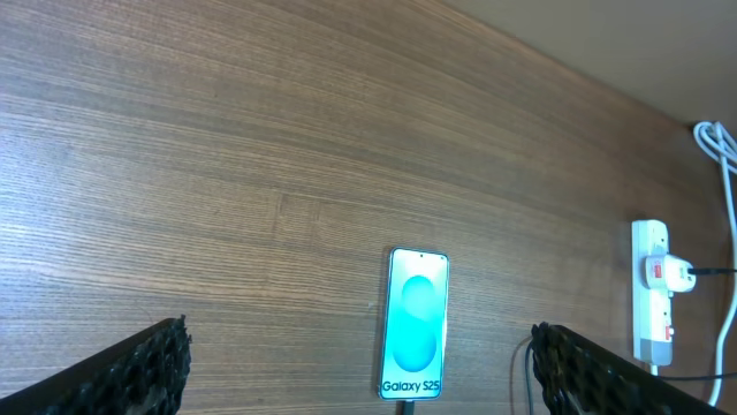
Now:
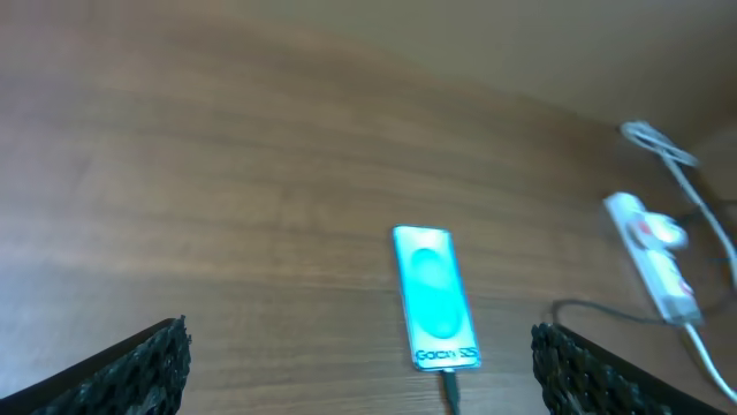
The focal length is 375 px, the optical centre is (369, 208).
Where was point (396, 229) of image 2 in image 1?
[395, 253]
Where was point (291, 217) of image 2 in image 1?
[287, 230]
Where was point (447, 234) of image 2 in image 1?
[446, 261]
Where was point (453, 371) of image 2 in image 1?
[412, 401]
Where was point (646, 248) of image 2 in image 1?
[650, 289]
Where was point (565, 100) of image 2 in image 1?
[640, 88]
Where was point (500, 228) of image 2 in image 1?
[506, 251]
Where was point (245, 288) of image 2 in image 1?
[228, 309]
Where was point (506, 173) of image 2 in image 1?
[535, 182]
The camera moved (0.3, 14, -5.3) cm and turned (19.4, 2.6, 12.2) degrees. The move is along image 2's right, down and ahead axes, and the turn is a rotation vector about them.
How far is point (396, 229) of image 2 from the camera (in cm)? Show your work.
In image 1: (395, 253)
Lens distortion: small
With the camera's turn undone = (395, 253) rotated by (-19.4, -2.6, -12.2) degrees = (404, 386)
Shift in y = 386 - 229 = 157 px
Pixels from centre = 386 - 208 = 178 px
Depth = (focal length · move down - pixels from centre · move ahead) / shift = (375 · 14 - 178 · (-5.3)) / 157 = (5250 - (-943.4)) / 157 = 6193.4 / 157 = 39.4 cm
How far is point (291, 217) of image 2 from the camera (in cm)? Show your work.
In image 1: (287, 230)
Lens distortion: small
With the camera's turn undone = (287, 230) rotated by (-19.4, -2.6, -12.2) degrees = (282, 387)
Shift in y = 387 - 217 = 170 px
Pixels from centre = 387 - 208 = 179 px
Depth = (focal length · move down - pixels from centre · move ahead) / shift = (375 · 14 - 179 · (-5.3)) / 170 = (5250 - (-948.7)) / 170 = 6198.7 / 170 = 36.5 cm
